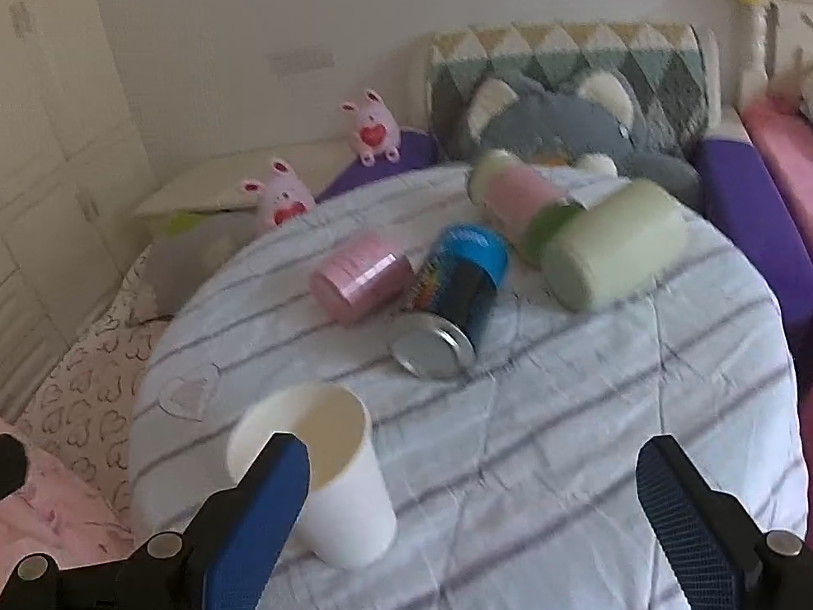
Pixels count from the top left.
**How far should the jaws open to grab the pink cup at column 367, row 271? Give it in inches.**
~3.2in

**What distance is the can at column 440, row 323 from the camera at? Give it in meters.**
~0.321m

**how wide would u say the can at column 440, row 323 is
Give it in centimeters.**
~5.6cm

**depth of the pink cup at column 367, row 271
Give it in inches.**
~15.7in

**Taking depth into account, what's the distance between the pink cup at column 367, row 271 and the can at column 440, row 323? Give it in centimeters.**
~10.8cm

